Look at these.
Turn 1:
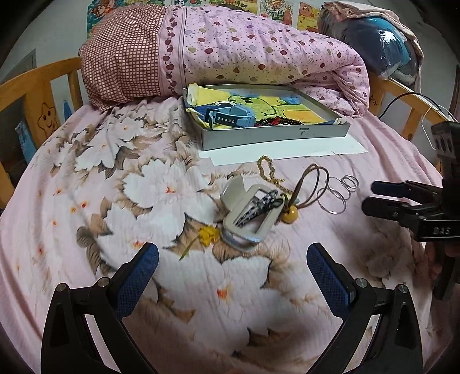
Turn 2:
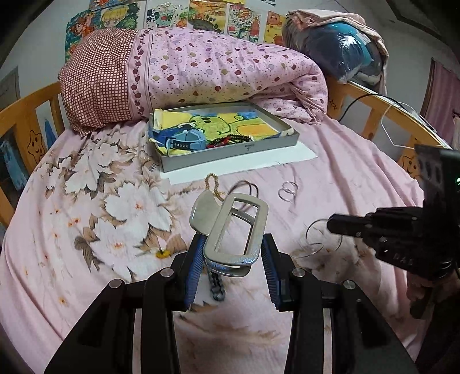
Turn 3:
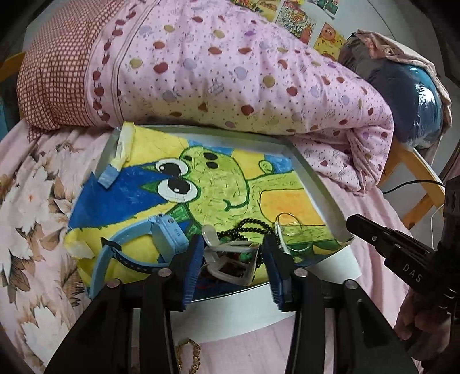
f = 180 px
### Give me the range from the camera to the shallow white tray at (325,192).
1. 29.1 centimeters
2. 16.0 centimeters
1.

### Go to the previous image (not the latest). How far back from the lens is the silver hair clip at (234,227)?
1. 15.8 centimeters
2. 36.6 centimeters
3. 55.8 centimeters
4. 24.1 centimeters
4.

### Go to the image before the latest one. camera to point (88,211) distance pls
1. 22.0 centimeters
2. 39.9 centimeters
1.

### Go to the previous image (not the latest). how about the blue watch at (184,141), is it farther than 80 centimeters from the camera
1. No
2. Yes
1.

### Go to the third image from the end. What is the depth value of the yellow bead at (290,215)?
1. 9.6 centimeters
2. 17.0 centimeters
2.

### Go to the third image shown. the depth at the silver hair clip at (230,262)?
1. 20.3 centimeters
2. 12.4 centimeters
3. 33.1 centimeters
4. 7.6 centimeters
2.

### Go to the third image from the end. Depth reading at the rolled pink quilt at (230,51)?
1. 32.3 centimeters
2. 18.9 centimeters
1.

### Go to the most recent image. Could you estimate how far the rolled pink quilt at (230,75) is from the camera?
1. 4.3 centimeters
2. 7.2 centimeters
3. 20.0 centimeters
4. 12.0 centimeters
3.

